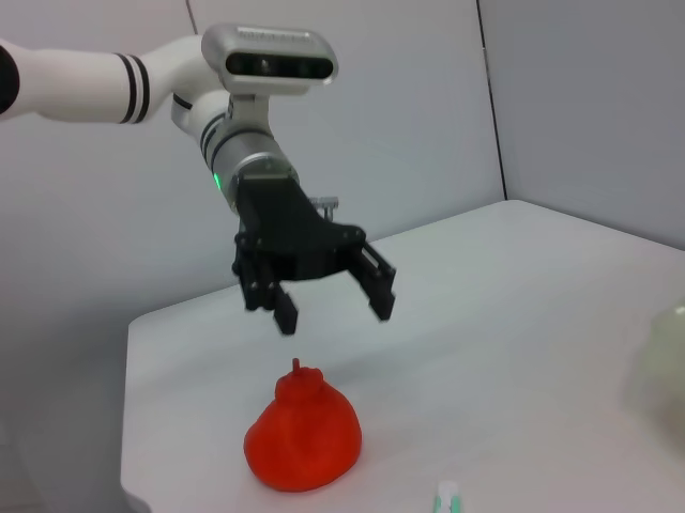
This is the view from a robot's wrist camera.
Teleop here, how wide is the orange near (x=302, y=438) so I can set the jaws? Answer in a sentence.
Measured across, the orange near (x=302, y=438) comes to 7.4 cm.
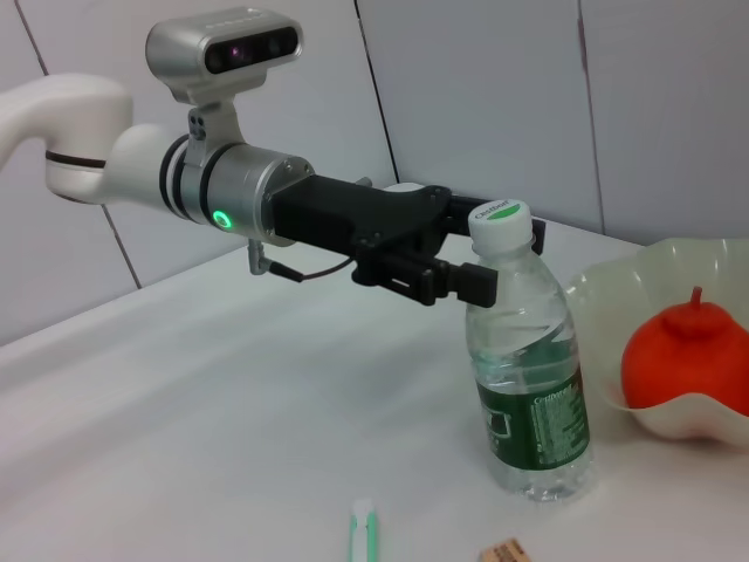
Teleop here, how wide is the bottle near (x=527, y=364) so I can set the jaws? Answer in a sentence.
Measured across, the bottle near (x=527, y=364) comes to 5.7 cm.
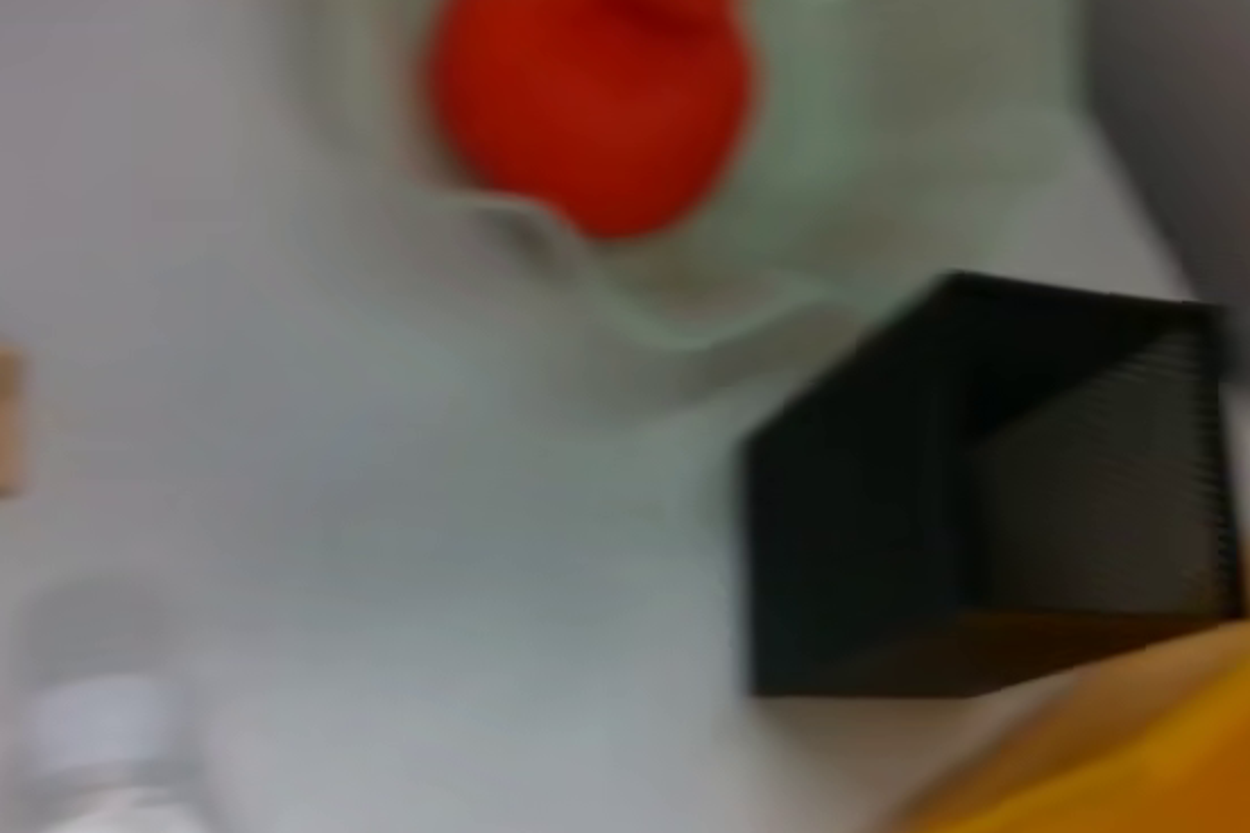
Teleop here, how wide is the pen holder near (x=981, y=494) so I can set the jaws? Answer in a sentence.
Measured across, the pen holder near (x=981, y=494) comes to 12.3 cm.
